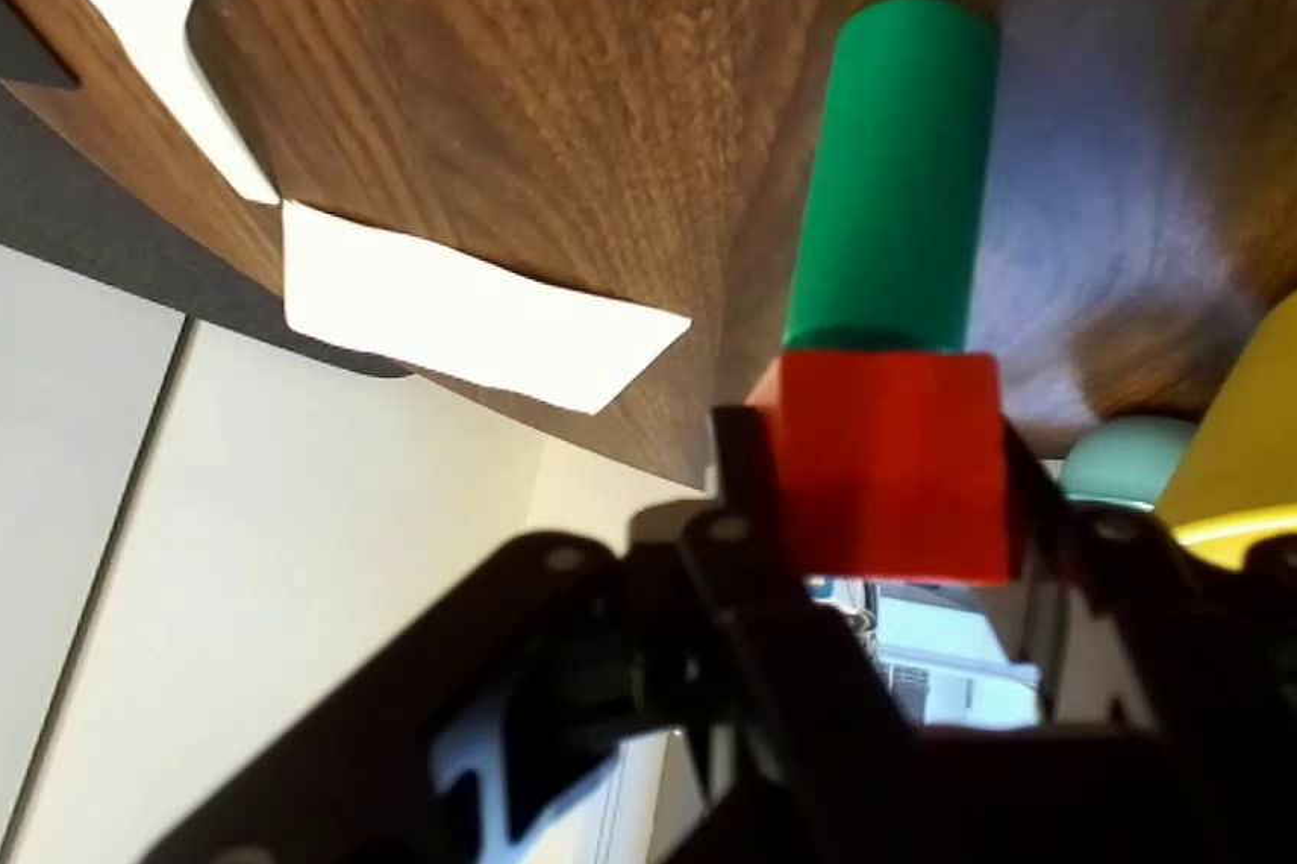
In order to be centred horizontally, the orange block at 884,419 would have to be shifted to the left.
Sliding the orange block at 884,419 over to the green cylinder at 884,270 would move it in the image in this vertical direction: up.
